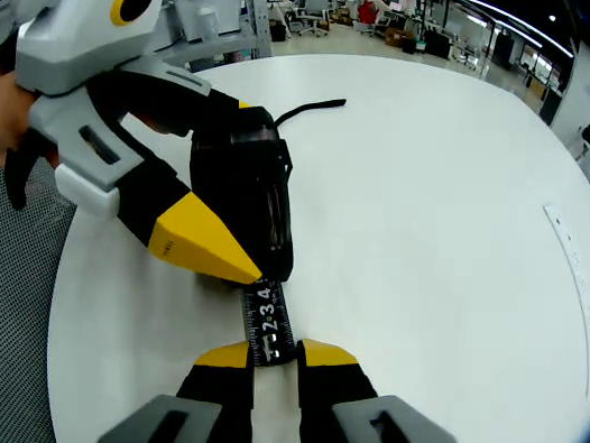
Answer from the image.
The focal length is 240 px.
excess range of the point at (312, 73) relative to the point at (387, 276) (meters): 0.192
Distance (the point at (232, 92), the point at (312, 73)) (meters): 0.137
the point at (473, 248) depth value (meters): 0.155
